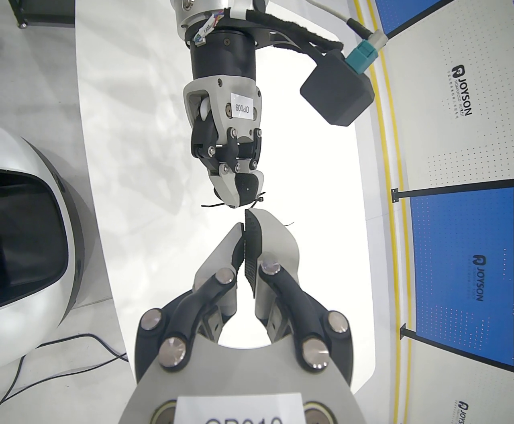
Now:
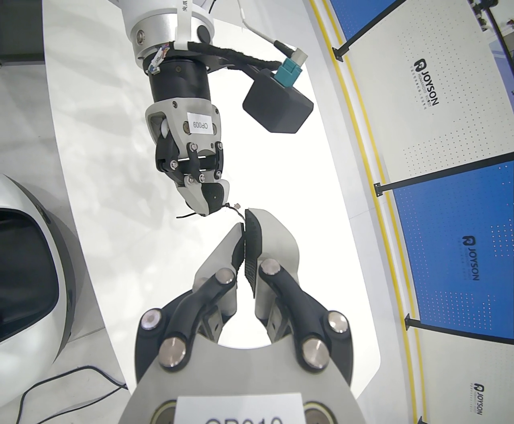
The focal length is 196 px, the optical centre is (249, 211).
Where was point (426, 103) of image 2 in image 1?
[458, 112]
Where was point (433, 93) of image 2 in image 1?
[468, 102]
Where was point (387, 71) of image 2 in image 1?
[422, 72]
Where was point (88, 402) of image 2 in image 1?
[85, 368]
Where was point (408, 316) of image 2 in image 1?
[404, 326]
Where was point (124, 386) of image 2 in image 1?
[122, 357]
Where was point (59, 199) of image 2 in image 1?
[75, 168]
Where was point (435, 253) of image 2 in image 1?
[443, 268]
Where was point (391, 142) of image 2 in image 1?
[415, 148]
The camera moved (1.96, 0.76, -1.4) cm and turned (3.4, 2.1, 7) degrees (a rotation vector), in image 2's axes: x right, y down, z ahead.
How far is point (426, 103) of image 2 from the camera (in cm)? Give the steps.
In image 1: (458, 112)
Lens distortion: too large to triangulate
Depth by eye: about 126.6 cm
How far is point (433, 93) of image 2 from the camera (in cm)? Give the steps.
In image 1: (468, 102)
Lens distortion: too large to triangulate
Depth by eye: about 121.4 cm
